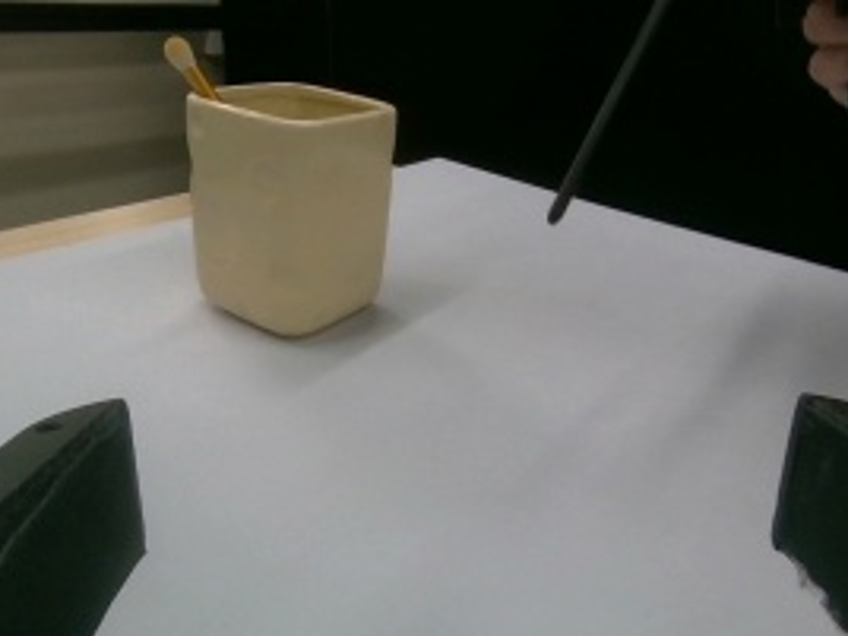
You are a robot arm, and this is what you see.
Which half, top or bottom, does the cream square cup occupy after the frame is given a three-quarter turn clockwise?
A: bottom
B: top
A: bottom

If the camera pans right, will the cream square cup drift toward the middle of the frame?
A: yes
B: no
B: no

